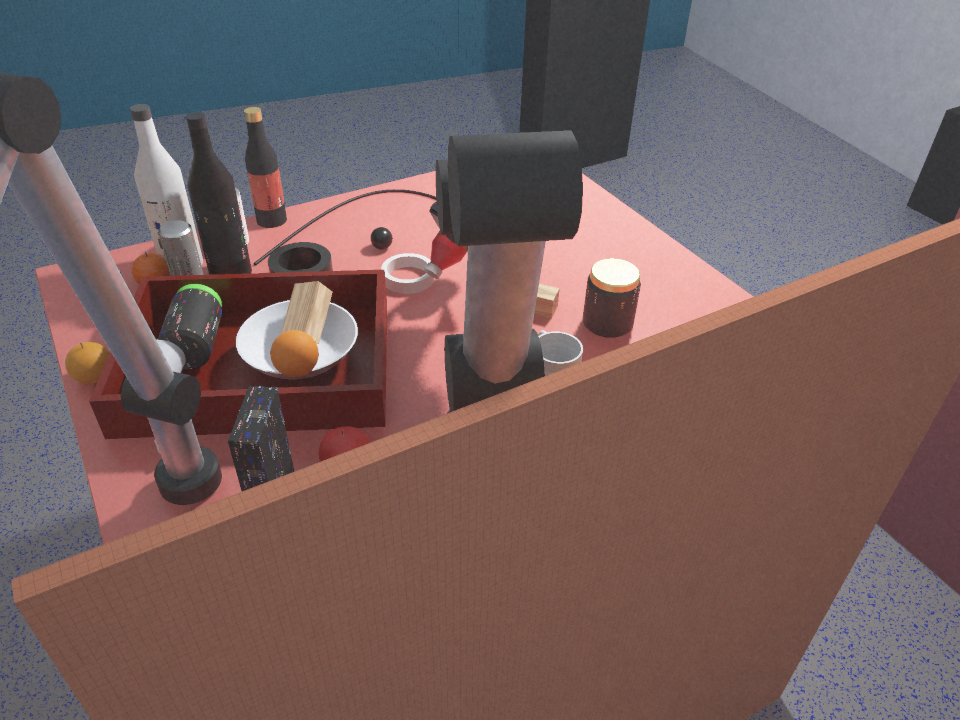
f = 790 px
i need the depth for the can at (180, 248)
around 1.31 meters
Which of these two is further from the camera: point (76, 522), the ball at (381, 238)?
point (76, 522)
whether point (191, 180) is farther from the viewer than point (937, 378)
yes
farther from camera: the bottle at (159, 180) or point (599, 639)?
the bottle at (159, 180)
